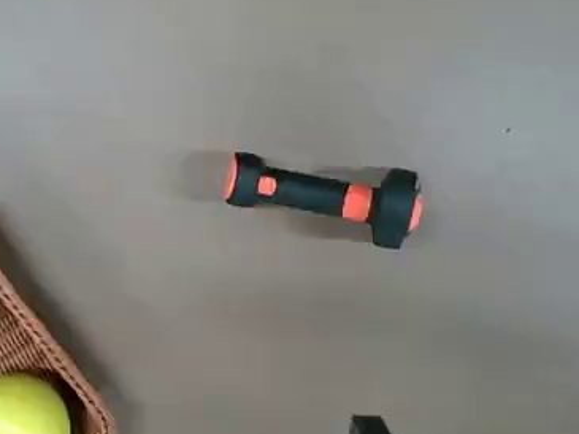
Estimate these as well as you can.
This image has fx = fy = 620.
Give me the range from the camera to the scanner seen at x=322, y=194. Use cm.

The scanner seen at x=322, y=194 sits about 56.0 cm away.

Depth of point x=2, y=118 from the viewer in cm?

I'd estimate 55.2 cm.

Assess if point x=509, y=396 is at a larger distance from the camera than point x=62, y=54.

yes

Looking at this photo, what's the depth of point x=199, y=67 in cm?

It's roughly 57.8 cm from the lens.

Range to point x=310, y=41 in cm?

Roughly 59.3 cm from the viewpoint.

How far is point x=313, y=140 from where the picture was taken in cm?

Around 60.6 cm.

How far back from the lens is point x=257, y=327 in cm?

The camera is 62.1 cm from point x=257, y=327.

